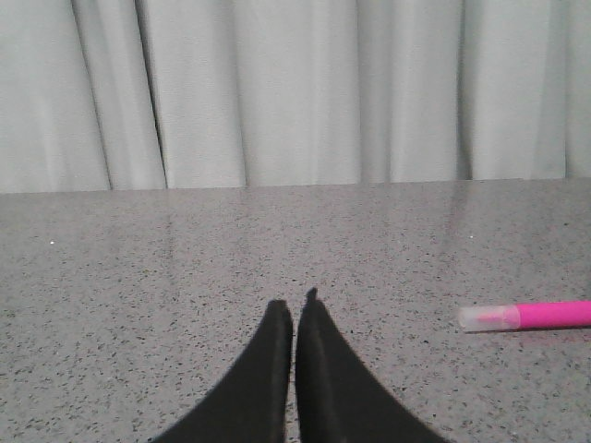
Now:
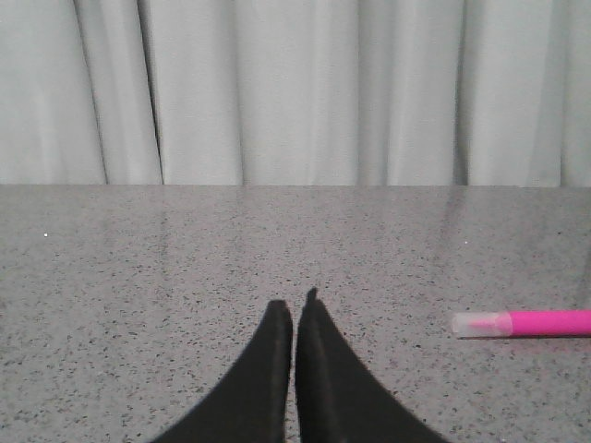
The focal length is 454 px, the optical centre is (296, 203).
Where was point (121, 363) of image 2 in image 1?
[130, 368]
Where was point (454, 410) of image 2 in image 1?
[464, 404]
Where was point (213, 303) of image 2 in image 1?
[220, 305]
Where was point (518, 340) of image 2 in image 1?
[526, 332]
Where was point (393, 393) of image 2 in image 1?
[402, 390]
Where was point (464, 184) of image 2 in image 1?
[468, 178]
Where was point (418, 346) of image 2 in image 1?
[426, 342]
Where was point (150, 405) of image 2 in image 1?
[159, 409]
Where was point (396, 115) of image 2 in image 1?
[397, 112]
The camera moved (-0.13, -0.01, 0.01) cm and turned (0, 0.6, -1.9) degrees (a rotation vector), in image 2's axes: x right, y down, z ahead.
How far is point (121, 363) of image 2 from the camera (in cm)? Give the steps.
Match in image 1: (130, 368)
Lens distortion: small
Without the rotation = (130, 368) rotated by (0, -0.6, 1.9) degrees = (119, 363)
Parallax in x = 119 − 121 = -2 px, too small to triangulate
Depth by eye ≈ 26.7 cm
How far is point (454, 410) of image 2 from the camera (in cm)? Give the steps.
Match in image 1: (464, 404)
Lens distortion: small
Without the rotation = (464, 404) rotated by (0, -0.6, 1.9) degrees = (452, 409)
Parallax in x = 452 − 454 = -2 px, too small to triangulate
Depth by eye ≈ 23.6 cm
